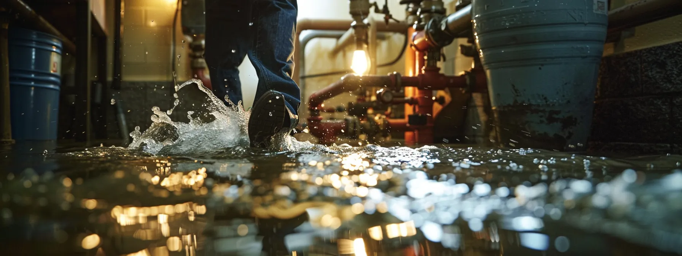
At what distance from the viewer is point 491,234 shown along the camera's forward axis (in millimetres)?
390

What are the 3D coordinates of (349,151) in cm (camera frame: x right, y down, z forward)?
(2, 6, 128)

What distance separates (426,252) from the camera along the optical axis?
13.7 inches

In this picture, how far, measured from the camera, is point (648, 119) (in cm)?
149

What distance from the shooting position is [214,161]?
950 millimetres

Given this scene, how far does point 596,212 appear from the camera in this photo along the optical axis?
46cm

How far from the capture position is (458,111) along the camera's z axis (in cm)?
264

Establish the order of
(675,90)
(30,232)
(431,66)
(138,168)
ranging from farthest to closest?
(431,66) > (675,90) > (138,168) > (30,232)

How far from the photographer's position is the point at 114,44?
3.52 m

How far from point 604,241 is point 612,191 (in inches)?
10.3

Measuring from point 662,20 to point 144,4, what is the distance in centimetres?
338

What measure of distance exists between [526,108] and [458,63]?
135 cm

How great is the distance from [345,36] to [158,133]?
2.34 metres

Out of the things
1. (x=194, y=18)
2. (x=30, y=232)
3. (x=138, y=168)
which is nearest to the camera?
(x=30, y=232)

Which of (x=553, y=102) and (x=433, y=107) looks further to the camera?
(x=433, y=107)

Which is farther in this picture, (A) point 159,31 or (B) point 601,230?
(A) point 159,31

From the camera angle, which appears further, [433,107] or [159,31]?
[159,31]

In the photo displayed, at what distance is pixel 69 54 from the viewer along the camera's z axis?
3336mm

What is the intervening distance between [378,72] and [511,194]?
3.55 meters

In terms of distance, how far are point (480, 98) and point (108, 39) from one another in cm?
272

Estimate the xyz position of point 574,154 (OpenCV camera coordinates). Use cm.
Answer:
(58, 7, 116)

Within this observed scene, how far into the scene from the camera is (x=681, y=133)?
4.54ft

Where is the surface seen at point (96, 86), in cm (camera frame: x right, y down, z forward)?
(-166, -28, 319)
